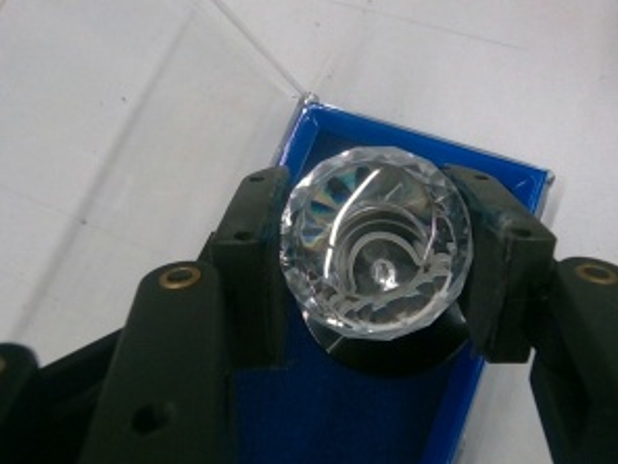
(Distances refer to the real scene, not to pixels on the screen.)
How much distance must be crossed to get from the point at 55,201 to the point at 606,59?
0.22 meters

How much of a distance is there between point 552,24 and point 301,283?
14.6 cm

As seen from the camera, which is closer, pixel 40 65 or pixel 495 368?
pixel 495 368

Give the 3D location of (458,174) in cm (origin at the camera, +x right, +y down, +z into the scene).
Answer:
(3.5, -1.4, 10.5)

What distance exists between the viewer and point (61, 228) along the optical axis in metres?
0.18

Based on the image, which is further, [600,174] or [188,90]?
[188,90]

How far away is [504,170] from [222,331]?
107 mm

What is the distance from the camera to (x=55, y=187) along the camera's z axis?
0.19 metres

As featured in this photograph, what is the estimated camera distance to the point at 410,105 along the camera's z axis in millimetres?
166

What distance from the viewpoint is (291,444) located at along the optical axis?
0.13 meters

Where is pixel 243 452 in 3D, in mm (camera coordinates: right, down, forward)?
(-19, 65, 134)

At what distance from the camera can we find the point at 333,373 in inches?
5.29

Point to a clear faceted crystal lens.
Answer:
[374,239]

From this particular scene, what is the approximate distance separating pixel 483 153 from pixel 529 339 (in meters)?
0.07

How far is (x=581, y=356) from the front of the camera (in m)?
0.06

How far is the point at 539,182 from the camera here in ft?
0.44

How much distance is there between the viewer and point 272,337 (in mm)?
87

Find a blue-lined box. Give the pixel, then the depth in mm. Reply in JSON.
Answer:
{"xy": [360, 423], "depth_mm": 130}

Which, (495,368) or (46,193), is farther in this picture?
(46,193)
